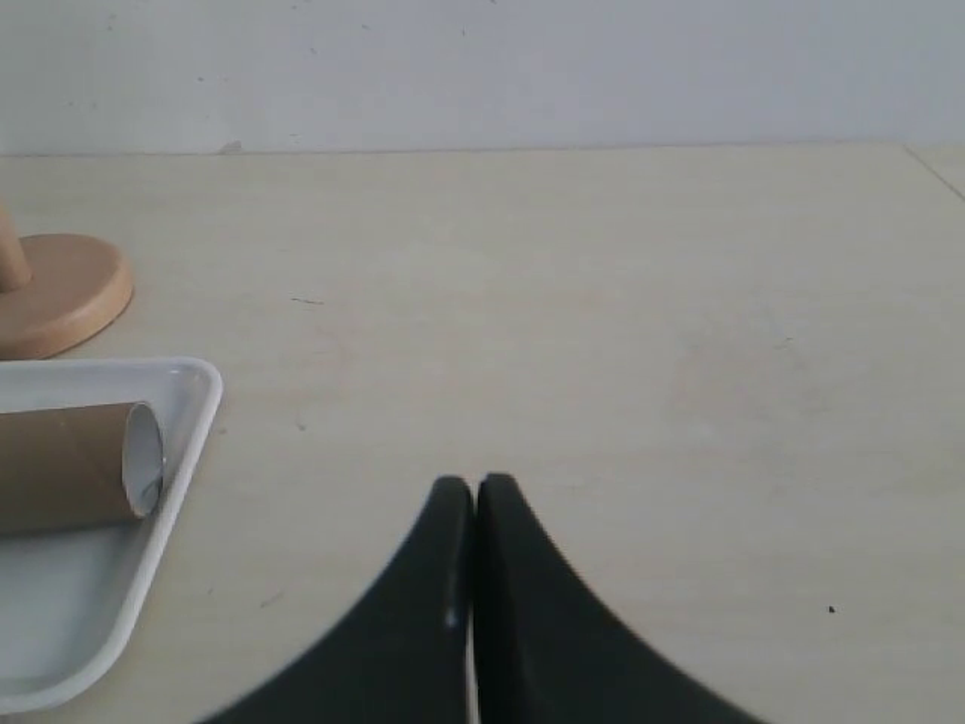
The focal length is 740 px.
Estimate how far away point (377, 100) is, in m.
0.64
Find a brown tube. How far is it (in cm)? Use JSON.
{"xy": [79, 466], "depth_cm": 30.5}
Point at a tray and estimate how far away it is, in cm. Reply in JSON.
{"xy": [76, 587], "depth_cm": 31.0}
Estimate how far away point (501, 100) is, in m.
0.64
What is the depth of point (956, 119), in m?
0.66
